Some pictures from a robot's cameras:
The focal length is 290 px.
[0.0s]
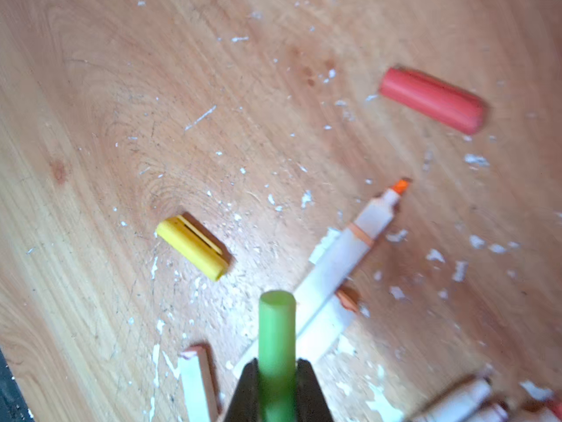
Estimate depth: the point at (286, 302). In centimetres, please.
8.4 centimetres
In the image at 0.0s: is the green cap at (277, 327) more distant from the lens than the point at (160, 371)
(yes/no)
no
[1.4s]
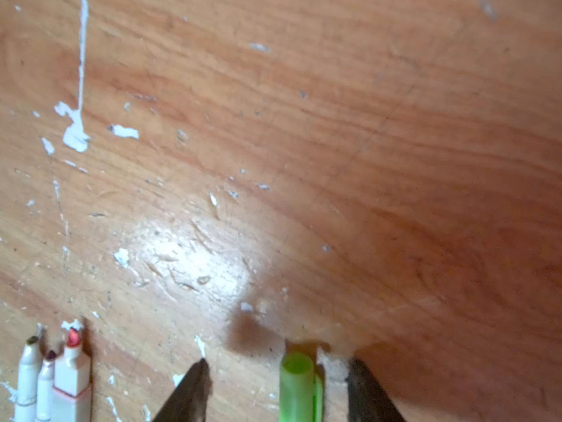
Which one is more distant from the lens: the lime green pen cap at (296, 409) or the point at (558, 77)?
the lime green pen cap at (296, 409)
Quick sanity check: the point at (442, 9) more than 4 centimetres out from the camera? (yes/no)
yes
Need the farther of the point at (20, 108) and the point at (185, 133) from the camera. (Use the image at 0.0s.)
the point at (20, 108)
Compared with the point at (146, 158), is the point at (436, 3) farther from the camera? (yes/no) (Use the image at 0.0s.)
no
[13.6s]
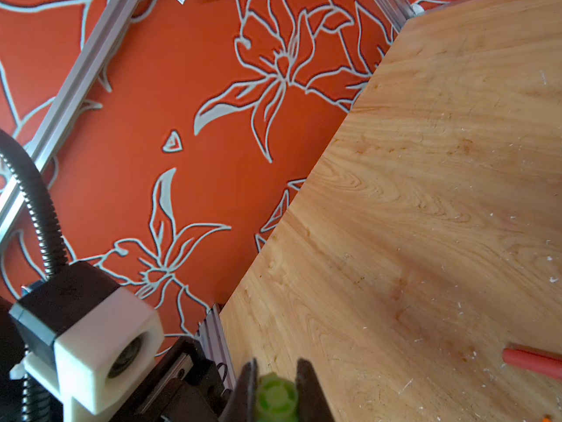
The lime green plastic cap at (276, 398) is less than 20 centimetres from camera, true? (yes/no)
yes
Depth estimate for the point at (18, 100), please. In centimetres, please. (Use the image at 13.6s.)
45.5 centimetres
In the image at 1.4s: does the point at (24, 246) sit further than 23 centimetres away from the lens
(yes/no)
no
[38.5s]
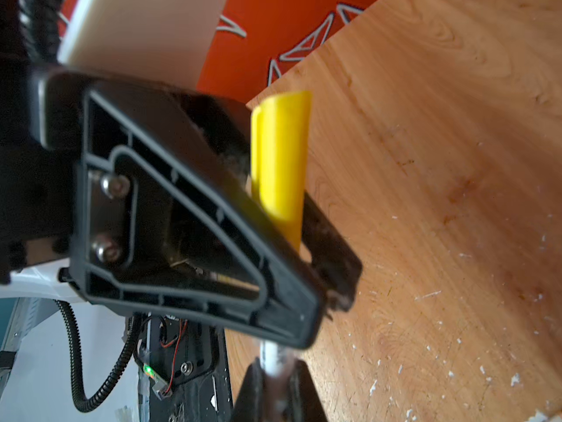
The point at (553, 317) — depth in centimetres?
20.5 centimetres
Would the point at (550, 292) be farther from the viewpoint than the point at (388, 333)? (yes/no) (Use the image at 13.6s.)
no
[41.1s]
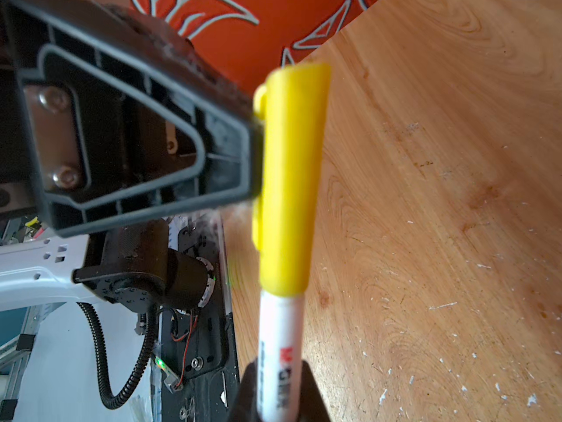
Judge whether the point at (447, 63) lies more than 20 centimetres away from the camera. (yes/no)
yes
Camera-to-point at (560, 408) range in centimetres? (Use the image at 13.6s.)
21.1 centimetres
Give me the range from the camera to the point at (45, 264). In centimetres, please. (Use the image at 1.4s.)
12.0 centimetres
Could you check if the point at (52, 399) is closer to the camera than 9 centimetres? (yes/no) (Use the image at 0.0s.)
no
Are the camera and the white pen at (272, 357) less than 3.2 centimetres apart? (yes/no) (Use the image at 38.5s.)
no
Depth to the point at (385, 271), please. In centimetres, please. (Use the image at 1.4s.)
8.7 centimetres
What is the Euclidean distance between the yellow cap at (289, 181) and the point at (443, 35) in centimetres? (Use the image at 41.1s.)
39.3 centimetres
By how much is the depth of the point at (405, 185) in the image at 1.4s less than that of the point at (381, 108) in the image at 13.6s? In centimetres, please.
45.8 centimetres
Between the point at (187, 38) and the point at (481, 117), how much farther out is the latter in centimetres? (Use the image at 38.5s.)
17.8 centimetres
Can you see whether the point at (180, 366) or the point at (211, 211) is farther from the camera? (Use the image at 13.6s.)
the point at (211, 211)
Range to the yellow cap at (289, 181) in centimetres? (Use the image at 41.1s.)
5.3 centimetres
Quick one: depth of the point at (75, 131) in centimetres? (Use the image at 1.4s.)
10.2 centimetres
